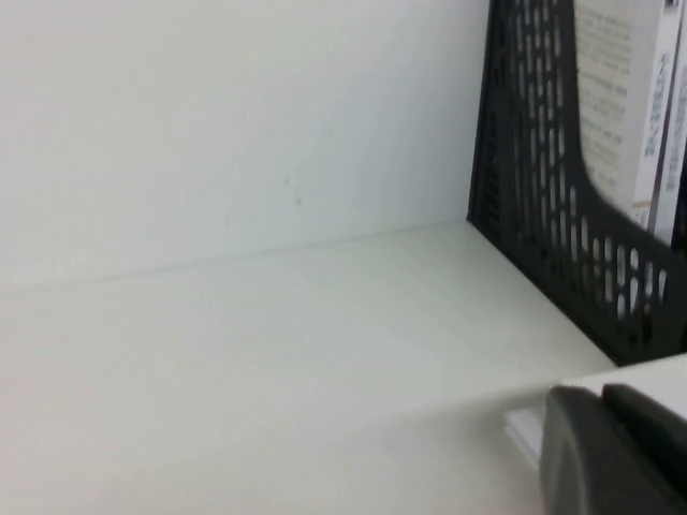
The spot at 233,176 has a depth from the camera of 52 cm.
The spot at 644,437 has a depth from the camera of 9 cm.
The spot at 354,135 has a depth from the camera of 53 cm.
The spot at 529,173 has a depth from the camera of 49 cm.
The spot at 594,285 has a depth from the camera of 45 cm.
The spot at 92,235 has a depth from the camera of 52 cm.
